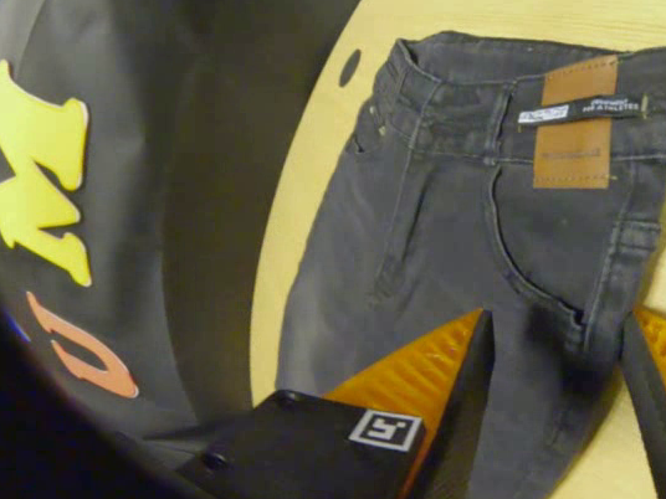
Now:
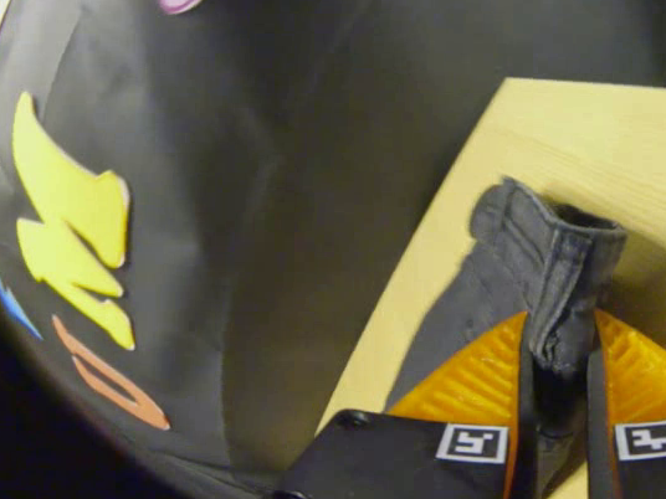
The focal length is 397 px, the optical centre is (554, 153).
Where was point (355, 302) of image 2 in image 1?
[265, 179]
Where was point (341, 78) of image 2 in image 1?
[250, 0]
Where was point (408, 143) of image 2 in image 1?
[297, 43]
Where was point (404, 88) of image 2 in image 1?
[294, 3]
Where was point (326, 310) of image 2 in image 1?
[243, 190]
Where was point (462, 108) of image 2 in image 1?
[335, 15]
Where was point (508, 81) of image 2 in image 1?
out of view
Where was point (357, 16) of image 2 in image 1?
out of view
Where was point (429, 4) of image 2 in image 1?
out of view
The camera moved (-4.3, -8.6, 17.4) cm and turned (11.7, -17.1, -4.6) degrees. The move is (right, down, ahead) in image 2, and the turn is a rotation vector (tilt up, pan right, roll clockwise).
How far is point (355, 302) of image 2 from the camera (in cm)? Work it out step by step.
Match in image 1: (265, 179)
Lens distortion: too large to triangulate
Depth by eye ~ 43.5 cm
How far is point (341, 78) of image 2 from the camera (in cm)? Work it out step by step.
Match in image 1: (250, 0)
Lens distortion: too large to triangulate
Depth by eye ~ 37.4 cm
